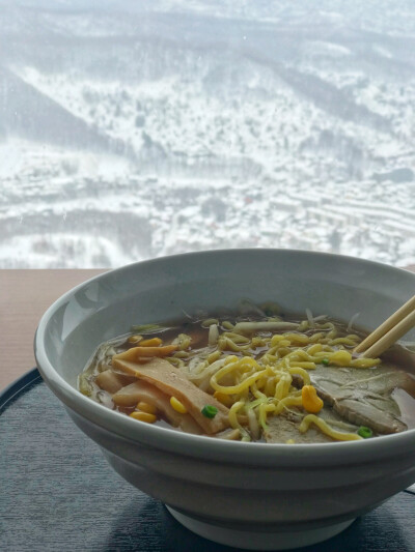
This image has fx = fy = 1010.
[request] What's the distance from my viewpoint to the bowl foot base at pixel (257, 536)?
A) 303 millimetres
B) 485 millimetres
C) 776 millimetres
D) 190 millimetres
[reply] B
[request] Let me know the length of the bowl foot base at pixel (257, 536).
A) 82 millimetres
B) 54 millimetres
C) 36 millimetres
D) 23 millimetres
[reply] A
